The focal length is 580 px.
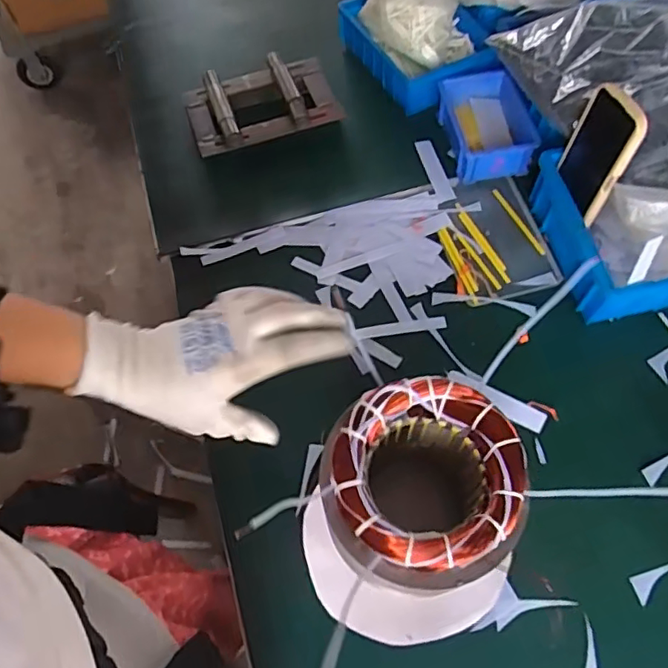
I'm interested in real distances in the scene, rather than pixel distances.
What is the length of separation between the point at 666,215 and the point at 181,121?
24.26 inches

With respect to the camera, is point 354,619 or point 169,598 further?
point 354,619

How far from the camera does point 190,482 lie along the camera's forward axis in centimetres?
137.6

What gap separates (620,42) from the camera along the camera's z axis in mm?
629

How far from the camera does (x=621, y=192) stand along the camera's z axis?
61.3 cm

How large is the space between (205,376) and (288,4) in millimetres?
811

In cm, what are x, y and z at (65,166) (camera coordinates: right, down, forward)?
(-86.1, -53.7, 185.2)

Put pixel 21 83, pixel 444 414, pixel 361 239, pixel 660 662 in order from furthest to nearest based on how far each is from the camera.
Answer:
1. pixel 21 83
2. pixel 361 239
3. pixel 660 662
4. pixel 444 414

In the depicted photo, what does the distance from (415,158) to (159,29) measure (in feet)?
1.720

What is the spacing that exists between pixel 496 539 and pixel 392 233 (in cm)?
43.0

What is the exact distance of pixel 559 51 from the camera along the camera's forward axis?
65.5cm

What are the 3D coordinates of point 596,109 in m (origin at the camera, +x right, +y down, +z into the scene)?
(0.279, -0.239, 0.614)

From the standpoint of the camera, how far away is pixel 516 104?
29.35 inches

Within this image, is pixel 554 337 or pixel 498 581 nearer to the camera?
pixel 498 581

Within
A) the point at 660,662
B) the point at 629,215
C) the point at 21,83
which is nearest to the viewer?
the point at 660,662

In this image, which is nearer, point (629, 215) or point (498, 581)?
point (498, 581)

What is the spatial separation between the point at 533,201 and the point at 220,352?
19.85 inches

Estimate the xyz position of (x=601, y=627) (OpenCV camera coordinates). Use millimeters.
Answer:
(243, 267, 525)

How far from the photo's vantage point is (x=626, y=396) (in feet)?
2.055

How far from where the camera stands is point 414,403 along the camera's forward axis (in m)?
0.440

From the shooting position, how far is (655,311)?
0.665 m

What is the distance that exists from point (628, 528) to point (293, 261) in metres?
0.462

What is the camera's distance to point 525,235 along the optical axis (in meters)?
0.727
